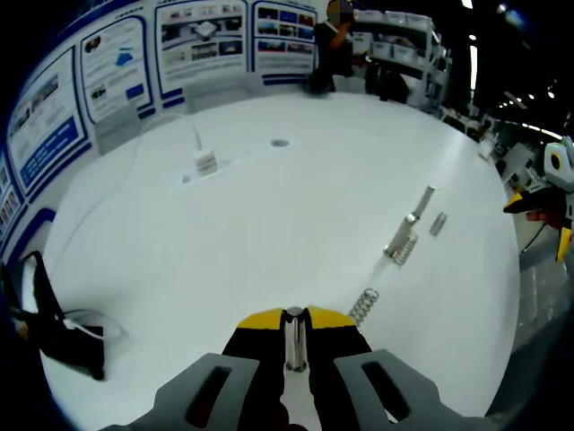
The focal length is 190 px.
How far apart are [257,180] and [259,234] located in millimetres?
109

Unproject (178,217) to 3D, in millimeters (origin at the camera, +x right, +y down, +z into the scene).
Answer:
(-157, -3, 234)

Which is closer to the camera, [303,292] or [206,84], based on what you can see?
[303,292]

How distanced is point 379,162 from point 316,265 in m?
0.279

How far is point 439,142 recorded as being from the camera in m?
0.554

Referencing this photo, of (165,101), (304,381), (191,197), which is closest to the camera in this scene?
(304,381)

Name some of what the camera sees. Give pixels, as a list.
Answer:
- held pin (294, 339)

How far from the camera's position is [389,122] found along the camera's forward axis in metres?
0.616

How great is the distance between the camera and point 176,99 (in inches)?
51.34

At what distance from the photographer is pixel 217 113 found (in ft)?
2.067

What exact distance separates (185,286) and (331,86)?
148.6cm

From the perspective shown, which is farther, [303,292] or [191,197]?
[191,197]

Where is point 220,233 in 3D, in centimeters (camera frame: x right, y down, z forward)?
(-8.3, 1.7, 21.6)

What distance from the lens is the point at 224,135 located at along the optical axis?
44.0 centimetres

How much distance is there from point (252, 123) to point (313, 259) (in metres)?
0.466

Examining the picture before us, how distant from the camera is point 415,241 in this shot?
21.0 centimetres

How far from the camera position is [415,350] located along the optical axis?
11.9 cm

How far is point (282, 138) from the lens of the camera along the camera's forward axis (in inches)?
16.24
